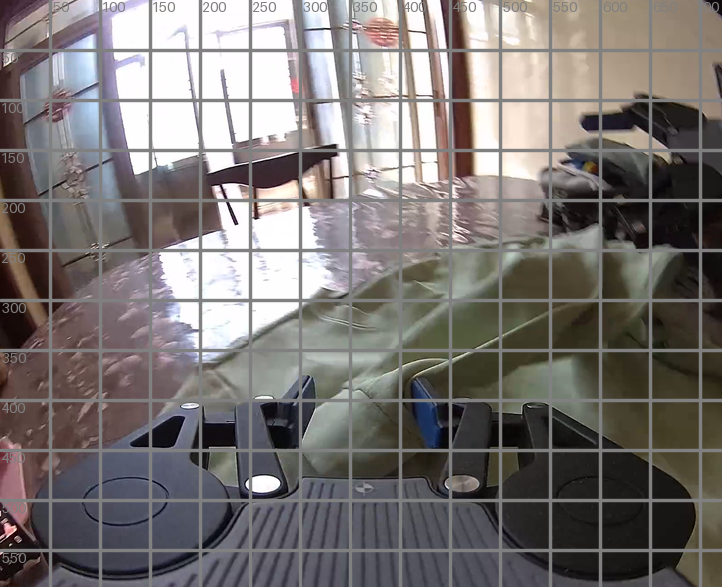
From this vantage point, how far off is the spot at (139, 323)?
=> 0.37 meters
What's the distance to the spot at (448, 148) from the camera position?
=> 2.53 meters
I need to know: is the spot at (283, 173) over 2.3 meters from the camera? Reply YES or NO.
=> NO
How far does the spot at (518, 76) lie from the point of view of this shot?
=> 1.74 meters
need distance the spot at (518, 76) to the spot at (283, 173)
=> 1.76 meters
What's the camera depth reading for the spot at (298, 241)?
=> 0.53 meters
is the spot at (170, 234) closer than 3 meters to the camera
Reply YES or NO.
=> YES
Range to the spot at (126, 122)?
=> 1.70 meters
